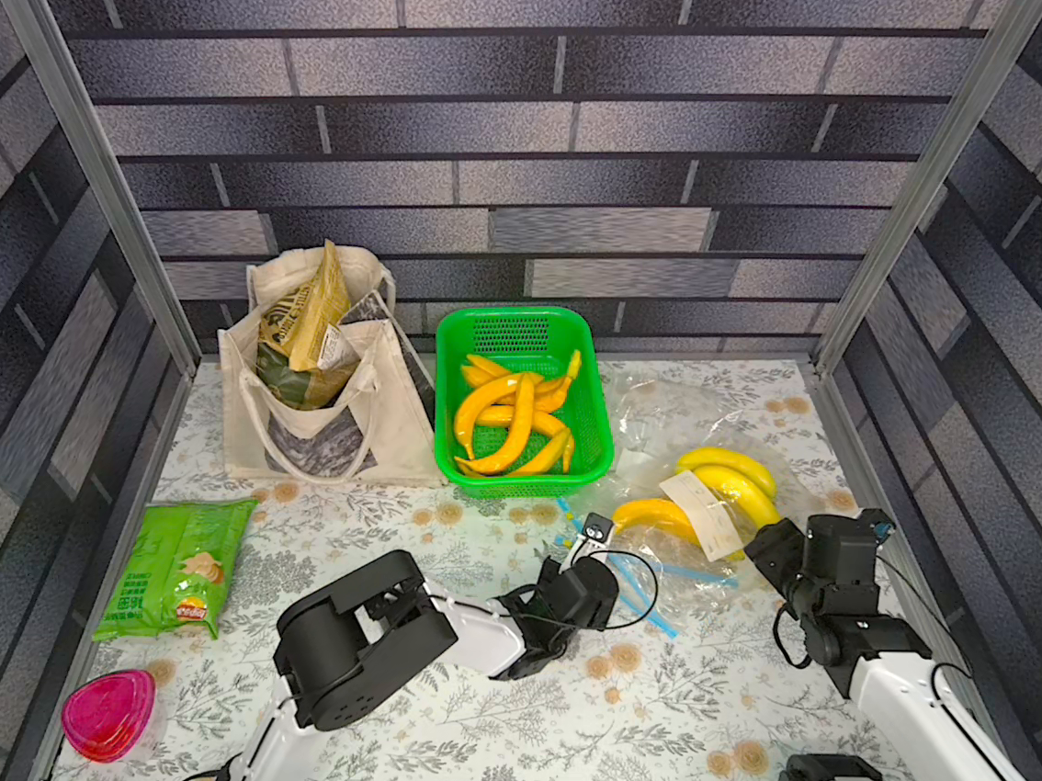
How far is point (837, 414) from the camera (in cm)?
121.6
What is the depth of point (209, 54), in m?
0.862
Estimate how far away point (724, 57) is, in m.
0.878
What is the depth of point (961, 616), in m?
0.931
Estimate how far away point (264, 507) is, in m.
1.033
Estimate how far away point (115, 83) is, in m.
0.889
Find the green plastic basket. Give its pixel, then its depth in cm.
(532, 341), 121.5 cm
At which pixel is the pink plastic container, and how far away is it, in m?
(106, 715), 0.740 m
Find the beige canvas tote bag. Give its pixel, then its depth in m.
(376, 426), 0.920 m
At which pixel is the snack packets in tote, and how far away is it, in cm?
(295, 322), 94.9 cm
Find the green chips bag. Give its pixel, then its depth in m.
(180, 562), 0.905 m
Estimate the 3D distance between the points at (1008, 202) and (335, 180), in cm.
90.6
